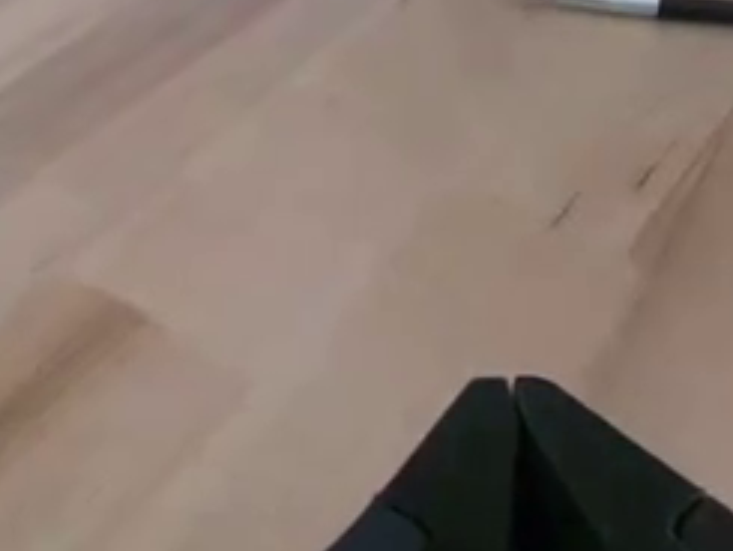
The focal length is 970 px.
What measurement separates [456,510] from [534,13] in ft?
0.667

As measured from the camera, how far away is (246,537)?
0.154 meters

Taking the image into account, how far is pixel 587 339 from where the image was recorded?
0.603 ft

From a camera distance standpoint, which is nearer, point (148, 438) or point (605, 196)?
point (148, 438)

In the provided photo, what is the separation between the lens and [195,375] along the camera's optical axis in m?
0.172

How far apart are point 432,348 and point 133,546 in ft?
0.204

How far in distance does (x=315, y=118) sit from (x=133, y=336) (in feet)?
0.228

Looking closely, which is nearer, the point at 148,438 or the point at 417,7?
the point at 148,438

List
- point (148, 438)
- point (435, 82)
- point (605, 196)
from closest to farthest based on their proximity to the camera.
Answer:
point (148, 438), point (605, 196), point (435, 82)

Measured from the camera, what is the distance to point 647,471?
0.080m

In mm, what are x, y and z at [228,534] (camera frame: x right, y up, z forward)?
(-21, -40, 154)

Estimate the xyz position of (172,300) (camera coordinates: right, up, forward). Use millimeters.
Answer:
(-36, -5, 183)

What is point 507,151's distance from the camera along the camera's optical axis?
21.7 centimetres

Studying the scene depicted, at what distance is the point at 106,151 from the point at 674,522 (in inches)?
6.42

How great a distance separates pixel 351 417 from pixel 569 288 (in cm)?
5.3

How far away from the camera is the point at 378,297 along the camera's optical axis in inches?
7.35

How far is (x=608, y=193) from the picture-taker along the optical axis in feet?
0.691

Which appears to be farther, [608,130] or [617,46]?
[617,46]

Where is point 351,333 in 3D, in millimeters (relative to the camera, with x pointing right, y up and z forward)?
(-2, -11, 181)

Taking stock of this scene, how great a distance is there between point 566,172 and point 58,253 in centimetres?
10.8

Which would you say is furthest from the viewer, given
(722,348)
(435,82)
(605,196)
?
(435,82)

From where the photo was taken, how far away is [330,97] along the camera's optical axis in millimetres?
224

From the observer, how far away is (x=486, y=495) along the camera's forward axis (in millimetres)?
75
